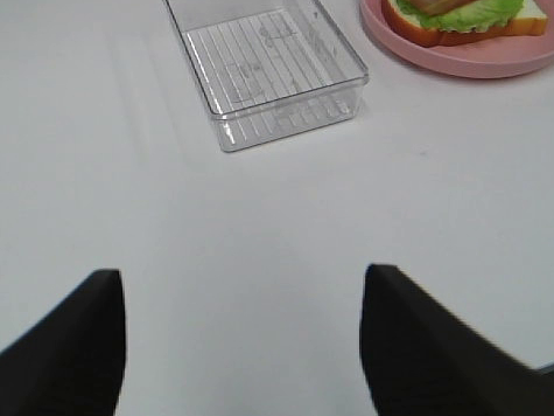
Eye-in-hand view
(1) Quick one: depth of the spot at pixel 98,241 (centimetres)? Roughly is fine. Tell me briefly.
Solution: The spot at pixel 98,241 sits about 42 cm away.
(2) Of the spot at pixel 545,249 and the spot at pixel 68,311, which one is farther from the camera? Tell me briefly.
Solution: The spot at pixel 545,249 is further.
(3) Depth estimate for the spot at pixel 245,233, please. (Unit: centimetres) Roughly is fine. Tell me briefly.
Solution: Somewhere near 43 cm.
